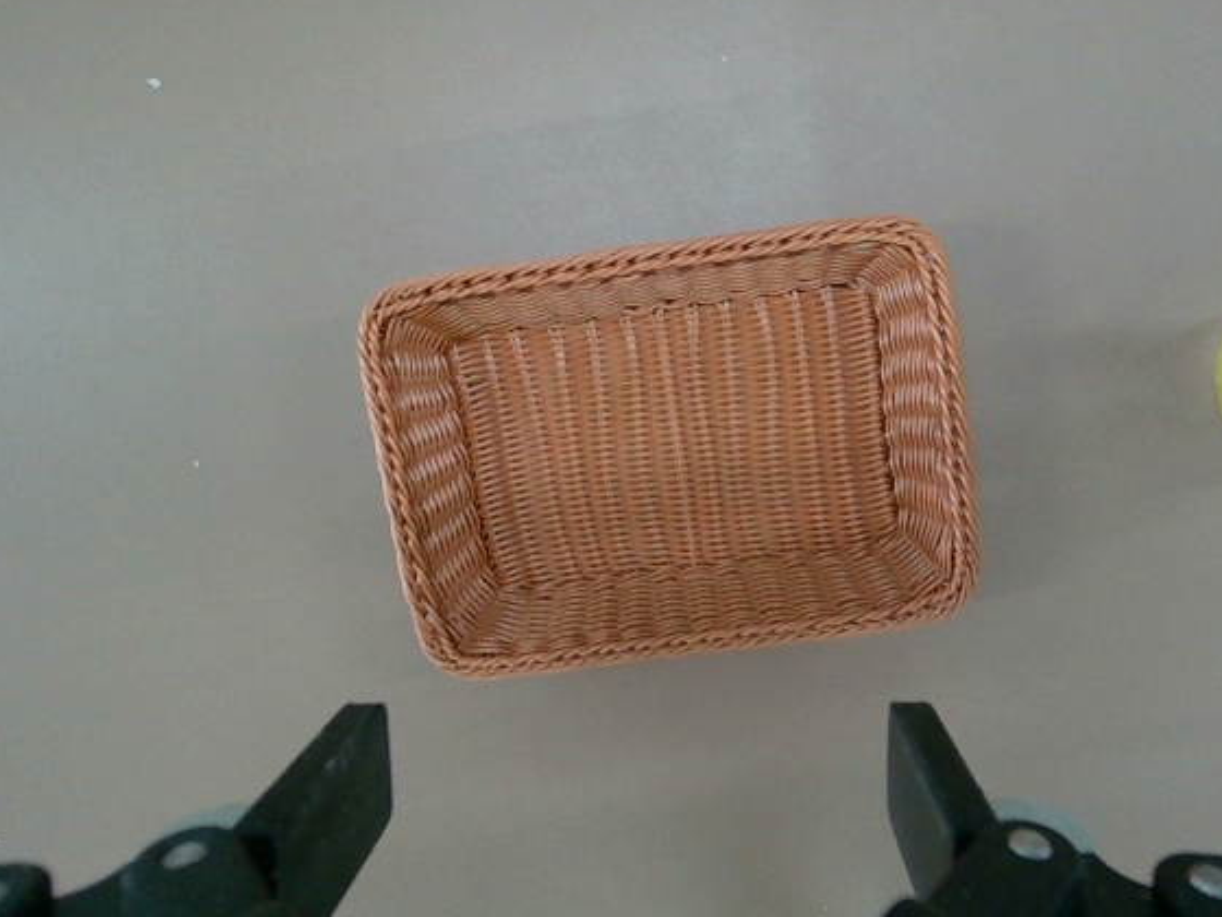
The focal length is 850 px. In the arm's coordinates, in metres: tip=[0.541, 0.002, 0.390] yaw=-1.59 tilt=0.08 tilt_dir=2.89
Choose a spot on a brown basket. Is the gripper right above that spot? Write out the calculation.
Brown basket: at (695, 446)
Spot straight below the gripper: (689, 400)
Error right in the image ≈ 0.003 m
Error up in the image ≈ -0.031 m
Image right, in the arm's axes = (cos(yaw), sin(yaw)) = (cos(-1.59), sin(-1.59)) = (-0.019, -1.000)
Image up, in the arm's axes = (-sin(yaw), cos(yaw)) = (1.000, -0.019)
Move = error right × image right + error up × image up = 0.003 × (-0.019, -1.000) + (-0.031) × (1.000, -0.019) = (-0.031, -0.002) m
Target = tip + move = (0.541, 0.002) + (-0.031, -0.002) = (0.510, 0.000) m
Length of the move = √((-0.031)² + (-0.002)²) = 0.031 m
Lined up (within 0.02 m)? 0.031 ≥ 0.02, so no
